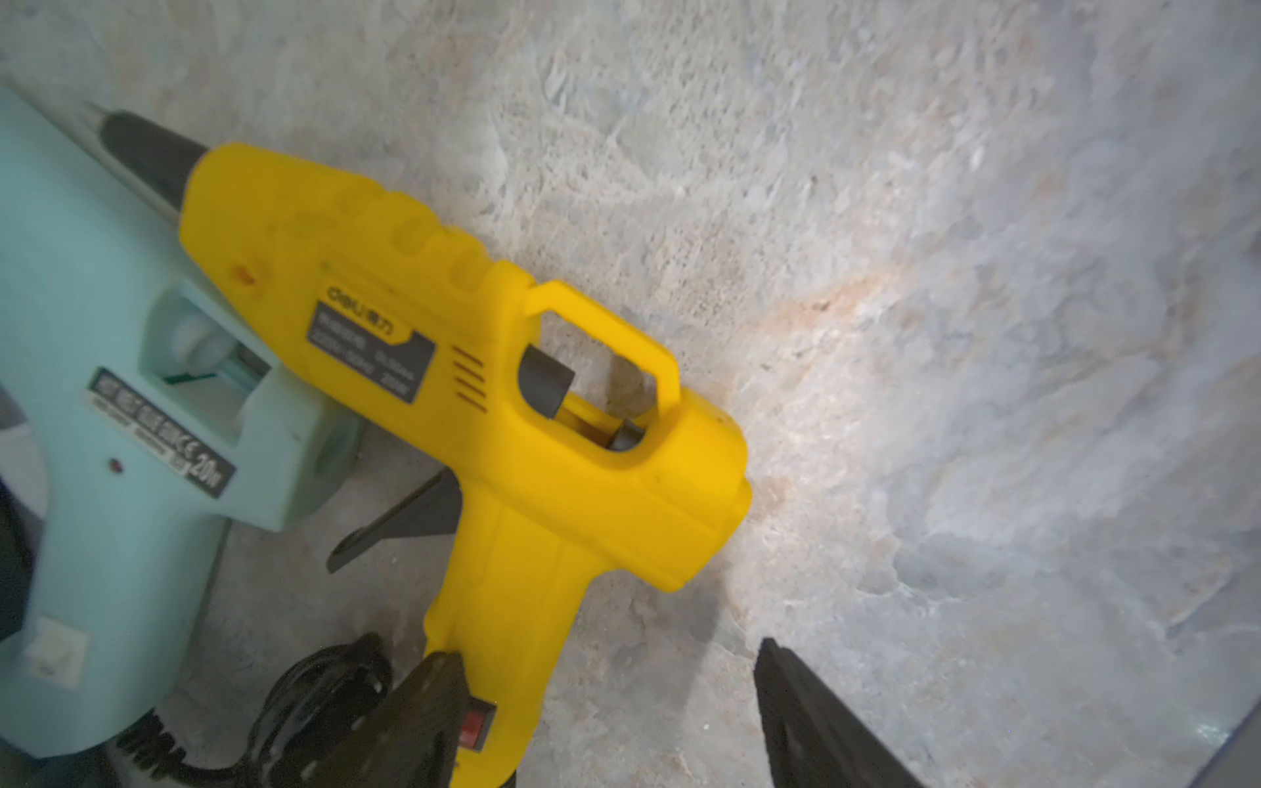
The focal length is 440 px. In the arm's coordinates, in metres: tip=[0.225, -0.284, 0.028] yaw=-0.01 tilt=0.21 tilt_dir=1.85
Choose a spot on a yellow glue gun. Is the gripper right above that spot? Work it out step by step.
Yellow glue gun: pixel (378, 299)
Going straight down, the gripper lands at: (617, 608)
Error right in the image: about -0.034 m
Error up in the image: about 0.072 m
Image right, in the arm's axes = (cos(yaw), sin(yaw)) = (cos(-0.01), sin(-0.01)) = (1.000, -0.010)
Image up, in the arm's axes = (-sin(yaw), cos(yaw)) = (0.010, 1.000)
Move = error right * image right + error up * image up = -0.034 * (1.000, -0.010) + 0.072 * (0.010, 1.000) = (-0.033, 0.072) m
Goal = tip + move = (0.225, -0.284) + (-0.033, 0.072) = (0.192, -0.212) m
Length of the move = sqrt((-0.033)^2 + 0.072^2) = 0.079 m
Lined up (within 0.02 m)? 0.079 >= 0.02, so no
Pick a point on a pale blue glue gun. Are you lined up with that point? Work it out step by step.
Pale blue glue gun: pixel (181, 433)
Going straight down, the gripper lands at: (617, 608)
Error right in the image: about -0.074 m
Error up in the image: about 0.050 m
Image right, in the arm's axes = (cos(yaw), sin(yaw)) = (cos(-0.01), sin(-0.01)) = (1.000, -0.010)
Image up, in the arm's axes = (-sin(yaw), cos(yaw)) = (0.010, 1.000)
Move = error right * image right + error up * image up = -0.074 * (1.000, -0.010) + 0.050 * (0.010, 1.000) = (-0.073, 0.051) m
Goal = tip + move = (0.225, -0.284) + (-0.073, 0.051) = (0.152, -0.233) m
Length of the move = sqrt((-0.073)^2 + 0.051^2) = 0.089 m
Lined up (within 0.02 m)? 0.089 >= 0.02, so no
